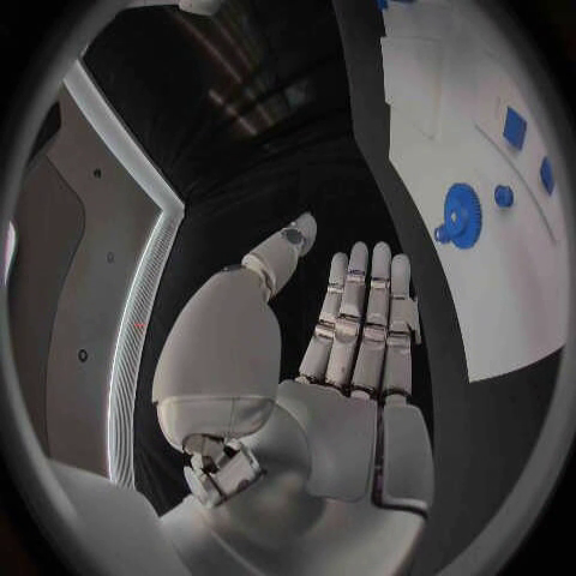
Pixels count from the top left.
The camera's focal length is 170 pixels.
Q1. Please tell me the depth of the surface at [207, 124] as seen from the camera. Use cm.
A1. 102.2 centimeters

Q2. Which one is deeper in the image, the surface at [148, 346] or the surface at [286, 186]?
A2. The surface at [148, 346]

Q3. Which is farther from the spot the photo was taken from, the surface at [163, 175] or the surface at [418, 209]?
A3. The surface at [163, 175]

